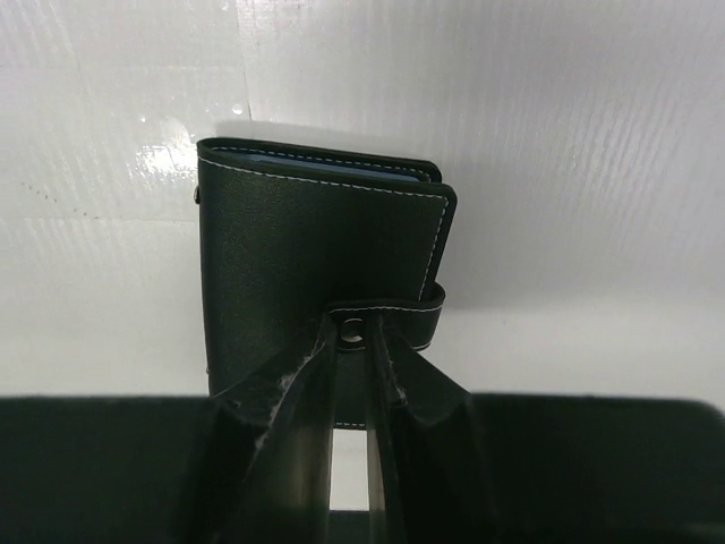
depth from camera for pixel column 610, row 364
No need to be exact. ~18 centimeters
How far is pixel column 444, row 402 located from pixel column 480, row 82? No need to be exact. ~10 centimeters
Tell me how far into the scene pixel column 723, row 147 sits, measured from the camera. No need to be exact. ~14 centimeters
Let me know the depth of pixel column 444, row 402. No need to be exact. ~7 centimeters
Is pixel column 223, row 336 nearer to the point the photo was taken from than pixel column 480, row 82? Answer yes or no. no
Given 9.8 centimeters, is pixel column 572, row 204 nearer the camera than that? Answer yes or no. no
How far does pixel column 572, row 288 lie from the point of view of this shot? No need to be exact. ~17 centimeters
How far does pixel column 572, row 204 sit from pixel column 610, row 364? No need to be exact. ~8 centimeters
